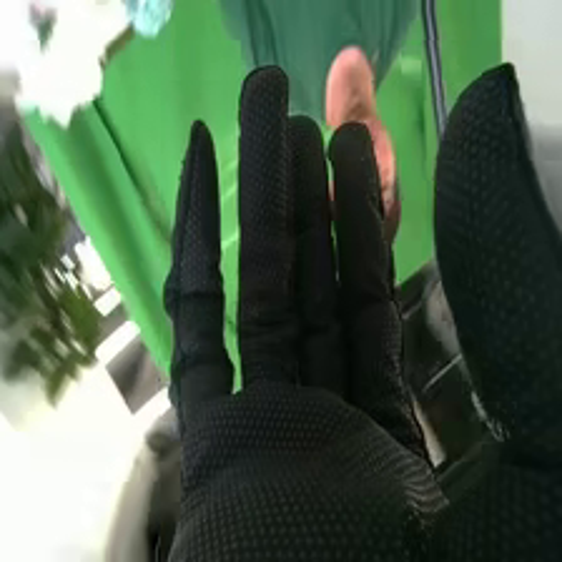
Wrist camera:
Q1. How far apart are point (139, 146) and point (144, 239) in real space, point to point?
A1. 8.4 in

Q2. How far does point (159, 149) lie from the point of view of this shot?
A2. 42.5 in

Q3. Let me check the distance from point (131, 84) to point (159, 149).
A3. 5.9 in

